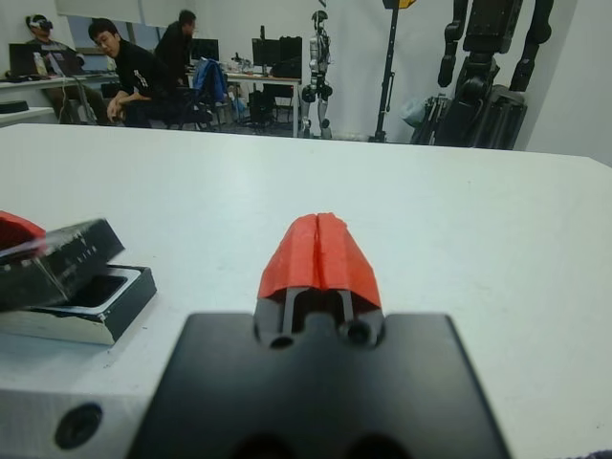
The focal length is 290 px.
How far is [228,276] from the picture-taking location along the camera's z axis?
223mm

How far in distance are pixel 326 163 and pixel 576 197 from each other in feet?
1.188

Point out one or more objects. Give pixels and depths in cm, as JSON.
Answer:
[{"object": "box", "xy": [103, 304], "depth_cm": 16.2}]

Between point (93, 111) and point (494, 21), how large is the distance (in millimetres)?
3103

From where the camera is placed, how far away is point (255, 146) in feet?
1.863

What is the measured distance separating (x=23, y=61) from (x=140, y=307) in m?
2.935

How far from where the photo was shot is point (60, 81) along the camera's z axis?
201.8cm

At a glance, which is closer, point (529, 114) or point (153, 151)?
point (153, 151)

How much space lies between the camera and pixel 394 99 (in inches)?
103.07

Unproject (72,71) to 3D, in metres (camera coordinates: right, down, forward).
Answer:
(-1.928, -1.401, 2.201)

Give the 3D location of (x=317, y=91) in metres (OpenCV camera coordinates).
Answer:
(0.022, -1.358, 2.473)

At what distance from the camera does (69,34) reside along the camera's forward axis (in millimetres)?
2885

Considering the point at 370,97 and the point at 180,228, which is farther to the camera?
the point at 370,97

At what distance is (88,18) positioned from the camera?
2.957 meters

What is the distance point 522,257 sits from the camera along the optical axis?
0.257m

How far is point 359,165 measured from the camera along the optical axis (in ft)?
1.578

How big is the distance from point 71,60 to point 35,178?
2724 millimetres

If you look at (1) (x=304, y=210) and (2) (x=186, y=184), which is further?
(2) (x=186, y=184)
